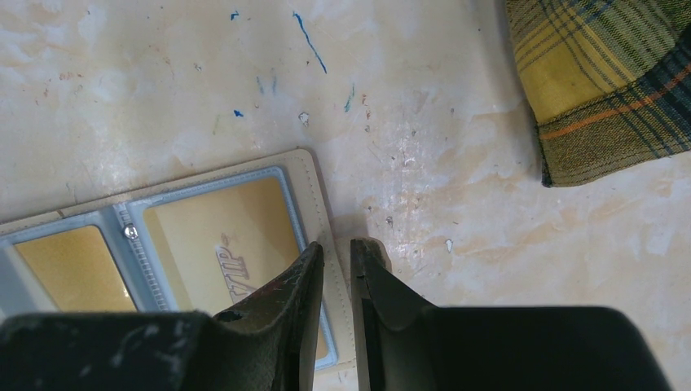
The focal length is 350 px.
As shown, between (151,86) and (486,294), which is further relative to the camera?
(486,294)

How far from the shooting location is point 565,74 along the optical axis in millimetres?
111

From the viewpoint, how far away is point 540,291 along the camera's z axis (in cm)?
17.1

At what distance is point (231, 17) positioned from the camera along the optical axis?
13.0cm

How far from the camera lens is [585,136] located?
0.12 meters

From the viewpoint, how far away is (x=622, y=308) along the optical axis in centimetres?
17.7

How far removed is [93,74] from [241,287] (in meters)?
0.10

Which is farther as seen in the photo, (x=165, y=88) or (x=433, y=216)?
(x=433, y=216)

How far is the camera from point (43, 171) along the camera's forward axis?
0.451ft

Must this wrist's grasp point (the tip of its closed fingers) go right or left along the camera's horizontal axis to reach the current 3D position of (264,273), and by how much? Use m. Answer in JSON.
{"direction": "left", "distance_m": 0.031}

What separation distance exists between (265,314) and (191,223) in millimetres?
85

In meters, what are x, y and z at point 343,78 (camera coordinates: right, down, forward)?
(-0.001, -0.047, 0.138)

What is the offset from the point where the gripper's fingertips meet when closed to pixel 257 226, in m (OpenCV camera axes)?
(-0.033, -0.009, -0.002)

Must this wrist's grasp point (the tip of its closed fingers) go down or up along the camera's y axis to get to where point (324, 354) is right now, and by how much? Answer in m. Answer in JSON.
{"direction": "down", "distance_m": 0.054}

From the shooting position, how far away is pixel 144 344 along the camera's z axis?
3.1 centimetres

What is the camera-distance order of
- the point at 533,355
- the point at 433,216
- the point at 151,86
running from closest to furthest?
the point at 533,355
the point at 151,86
the point at 433,216

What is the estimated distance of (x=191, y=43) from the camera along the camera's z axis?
0.13 meters

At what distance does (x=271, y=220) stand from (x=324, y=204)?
2.3cm

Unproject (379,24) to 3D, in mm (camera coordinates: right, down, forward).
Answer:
(13, -66, 135)

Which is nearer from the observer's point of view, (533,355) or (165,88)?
(533,355)

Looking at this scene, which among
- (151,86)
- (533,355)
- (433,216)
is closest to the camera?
(533,355)

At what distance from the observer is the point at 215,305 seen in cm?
15.3

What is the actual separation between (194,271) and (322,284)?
55mm

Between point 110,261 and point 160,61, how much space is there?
3.28 inches

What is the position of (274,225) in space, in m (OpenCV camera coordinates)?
(-0.030, 0.012, 0.147)

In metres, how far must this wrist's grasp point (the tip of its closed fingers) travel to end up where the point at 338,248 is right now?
0.007
